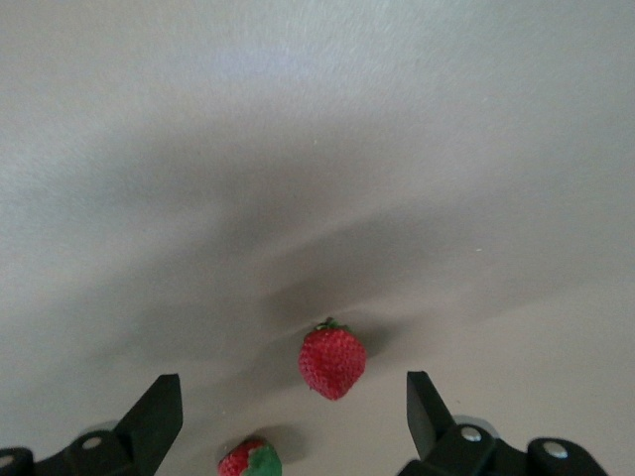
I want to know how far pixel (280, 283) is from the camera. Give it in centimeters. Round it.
19 cm
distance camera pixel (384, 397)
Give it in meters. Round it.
0.22 m
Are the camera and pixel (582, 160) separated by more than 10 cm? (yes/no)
yes
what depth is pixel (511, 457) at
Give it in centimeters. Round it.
10 cm
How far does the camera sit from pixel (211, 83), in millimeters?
155 mm
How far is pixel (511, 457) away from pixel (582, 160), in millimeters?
138 mm
